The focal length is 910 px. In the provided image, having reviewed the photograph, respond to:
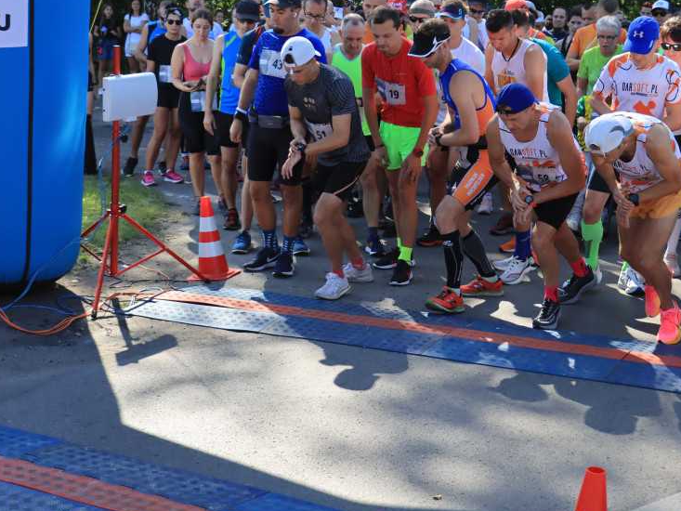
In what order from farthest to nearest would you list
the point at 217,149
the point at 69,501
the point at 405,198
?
the point at 217,149 → the point at 405,198 → the point at 69,501

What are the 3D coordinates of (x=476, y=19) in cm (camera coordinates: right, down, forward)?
(155, -270, 1037)

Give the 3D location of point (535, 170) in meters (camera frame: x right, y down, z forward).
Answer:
(1.26, -0.55, 5.81)

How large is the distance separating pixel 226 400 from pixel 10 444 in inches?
42.8

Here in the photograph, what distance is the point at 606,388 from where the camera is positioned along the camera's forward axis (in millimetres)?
4903

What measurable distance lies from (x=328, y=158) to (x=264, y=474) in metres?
3.12

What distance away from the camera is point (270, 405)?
4786 mm

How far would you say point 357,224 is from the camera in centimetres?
901

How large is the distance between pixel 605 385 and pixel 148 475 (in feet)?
8.24

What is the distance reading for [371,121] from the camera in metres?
7.00

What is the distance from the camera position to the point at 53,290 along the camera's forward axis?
662 centimetres

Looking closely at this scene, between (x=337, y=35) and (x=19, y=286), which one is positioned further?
(x=337, y=35)

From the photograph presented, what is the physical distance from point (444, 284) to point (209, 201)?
1893 millimetres

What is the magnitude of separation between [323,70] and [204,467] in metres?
3.29

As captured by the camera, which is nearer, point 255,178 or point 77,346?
point 77,346

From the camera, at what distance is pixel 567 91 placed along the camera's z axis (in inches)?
309

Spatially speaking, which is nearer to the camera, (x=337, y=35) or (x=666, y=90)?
(x=666, y=90)

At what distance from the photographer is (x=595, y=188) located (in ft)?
21.2

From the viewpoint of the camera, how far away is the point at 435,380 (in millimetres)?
5081

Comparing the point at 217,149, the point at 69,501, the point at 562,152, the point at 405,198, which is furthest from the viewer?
the point at 217,149

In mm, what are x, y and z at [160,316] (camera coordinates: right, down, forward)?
(-1220, 414, 6236)

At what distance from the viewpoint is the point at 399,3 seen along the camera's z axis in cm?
1073

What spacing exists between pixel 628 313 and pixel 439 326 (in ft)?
4.44
